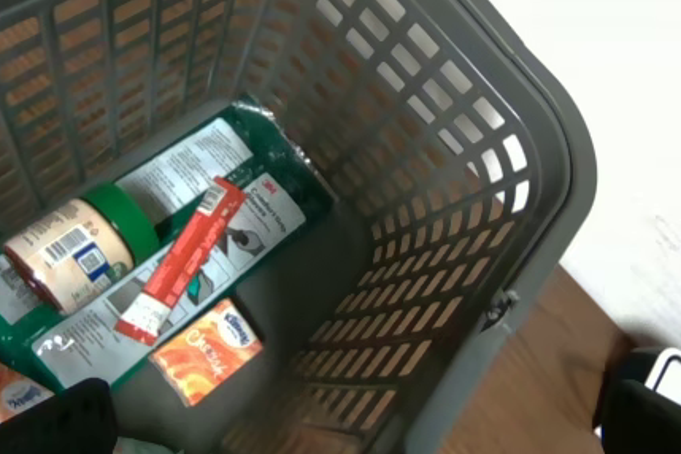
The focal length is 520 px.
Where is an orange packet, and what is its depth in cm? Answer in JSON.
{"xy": [207, 348], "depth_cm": 41.1}
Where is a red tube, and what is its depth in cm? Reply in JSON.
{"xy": [181, 257], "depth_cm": 43.4}
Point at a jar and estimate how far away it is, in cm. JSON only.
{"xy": [81, 242], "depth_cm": 35.4}
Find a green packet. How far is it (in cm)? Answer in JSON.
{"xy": [259, 178], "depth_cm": 49.2}
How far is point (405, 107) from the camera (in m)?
0.415
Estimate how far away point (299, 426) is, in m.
0.330
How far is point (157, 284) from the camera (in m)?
0.419
